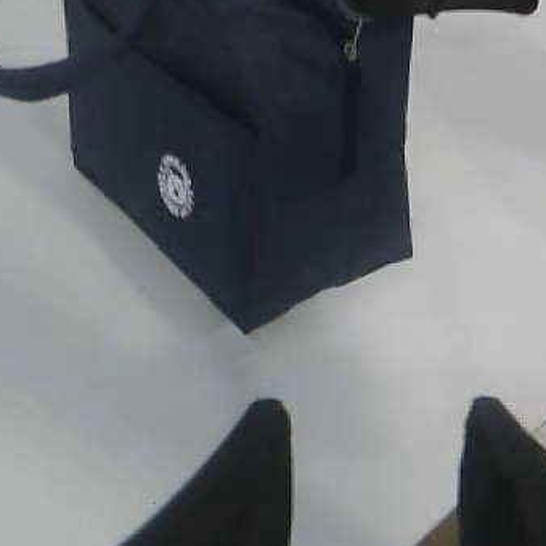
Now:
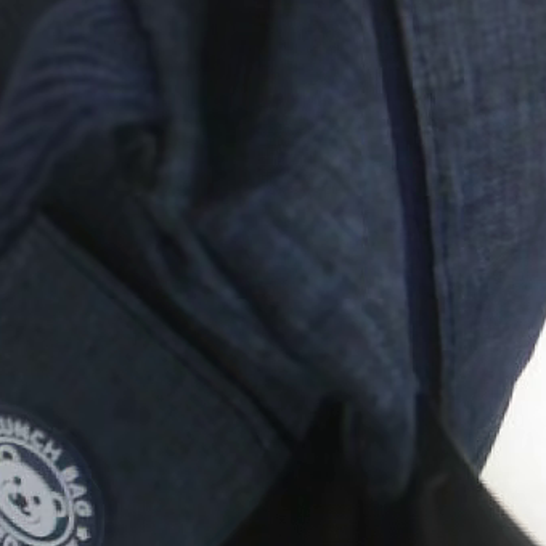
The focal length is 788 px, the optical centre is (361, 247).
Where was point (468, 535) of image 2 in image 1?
on the gripper
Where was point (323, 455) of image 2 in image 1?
on the gripper
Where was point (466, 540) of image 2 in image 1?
on the gripper
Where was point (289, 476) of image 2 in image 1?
on the gripper
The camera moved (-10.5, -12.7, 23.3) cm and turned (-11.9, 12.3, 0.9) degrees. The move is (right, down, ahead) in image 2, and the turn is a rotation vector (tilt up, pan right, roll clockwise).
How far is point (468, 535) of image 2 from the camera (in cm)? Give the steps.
Match in image 1: it moves with the camera, so can't triangulate
Depth ≈ 8.0 cm
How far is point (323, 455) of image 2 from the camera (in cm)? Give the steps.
Match in image 1: it moves with the camera, so can't triangulate
Depth ≈ 9.7 cm
